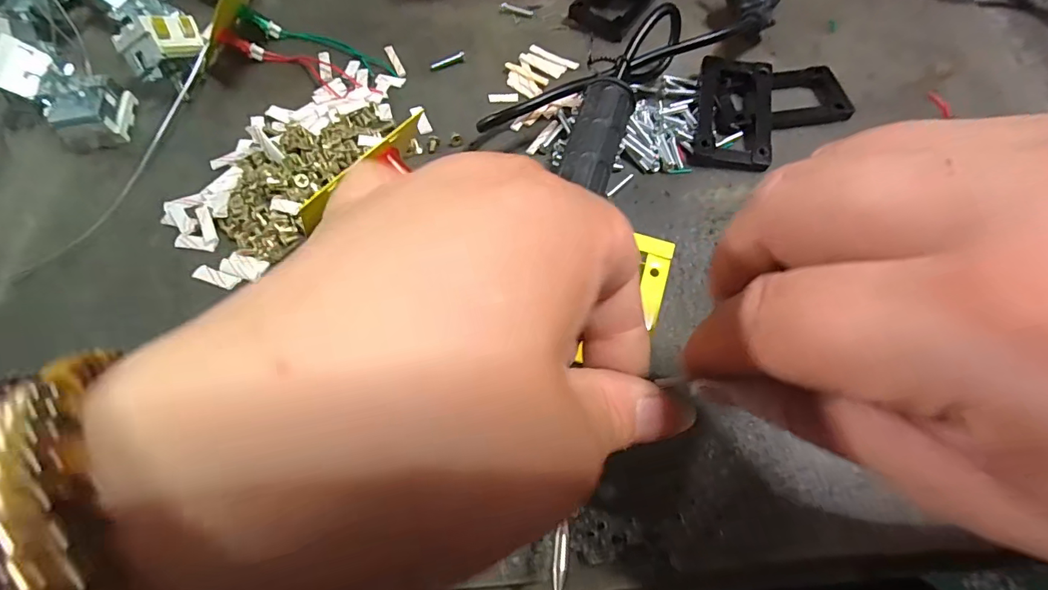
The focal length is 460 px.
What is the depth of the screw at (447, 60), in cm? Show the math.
Edges: (430, 70), (465, 54)
Actual size ≈ 2.5 cm
Size in pixels = √((465 − 430)² + (70 − 54)²) = 38 px
Distance from the camera = focal length × actual size / size in pixels = 460 × 2.5 / 38 = 30.3 cm
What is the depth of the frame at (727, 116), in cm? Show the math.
Edges: (731, 59), (731, 169)
Actual size ≈ 6.4 cm
Size in pixels = 169 − 59 = 110 px
Distance from the camera = focal length × actual size / size in pixels = 460 × 6.4 / 110 = 26.8 cm
